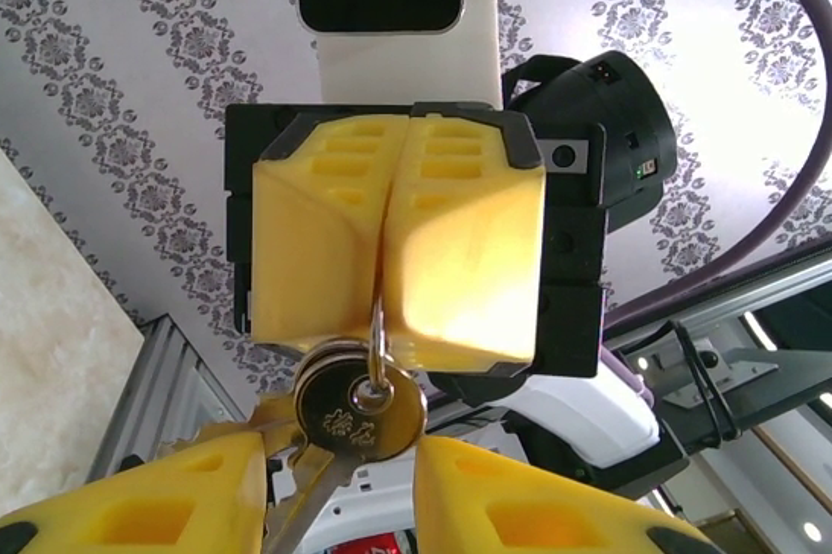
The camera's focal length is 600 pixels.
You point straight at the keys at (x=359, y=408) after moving 0.3 centimetres right and 1.3 centimetres up.
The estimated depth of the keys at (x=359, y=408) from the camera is 8.7 centimetres.
